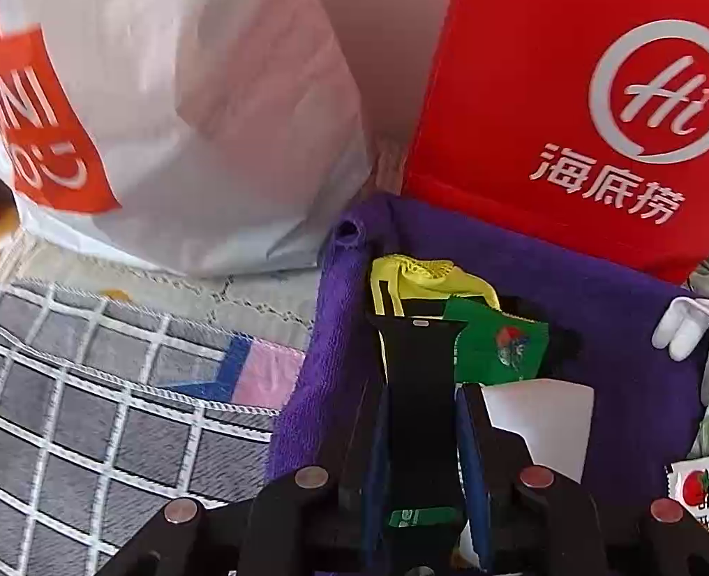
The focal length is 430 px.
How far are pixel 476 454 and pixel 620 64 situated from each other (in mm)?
178

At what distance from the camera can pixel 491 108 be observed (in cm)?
19.2

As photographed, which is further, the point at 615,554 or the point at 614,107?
the point at 614,107

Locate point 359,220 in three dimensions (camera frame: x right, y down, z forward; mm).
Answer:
(2, -32, 208)

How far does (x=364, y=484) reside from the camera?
0.079 meters

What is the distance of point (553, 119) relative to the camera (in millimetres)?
184

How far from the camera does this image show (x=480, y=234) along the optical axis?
0.245m

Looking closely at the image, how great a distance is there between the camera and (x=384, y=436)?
0.327 ft

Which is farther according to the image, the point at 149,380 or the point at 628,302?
the point at 628,302

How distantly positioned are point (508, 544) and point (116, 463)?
7.58 inches

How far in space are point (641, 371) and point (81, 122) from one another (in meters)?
0.332

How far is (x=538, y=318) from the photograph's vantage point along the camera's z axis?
244mm

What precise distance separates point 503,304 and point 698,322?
154mm

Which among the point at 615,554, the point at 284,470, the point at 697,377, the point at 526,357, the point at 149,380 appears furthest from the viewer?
the point at 697,377

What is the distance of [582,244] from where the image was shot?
0.244 m

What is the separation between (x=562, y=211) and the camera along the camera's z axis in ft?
0.751

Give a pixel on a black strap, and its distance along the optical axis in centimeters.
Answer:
[416,394], 11.8 centimeters

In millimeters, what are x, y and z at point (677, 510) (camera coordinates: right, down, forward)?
(59, 43, 55)
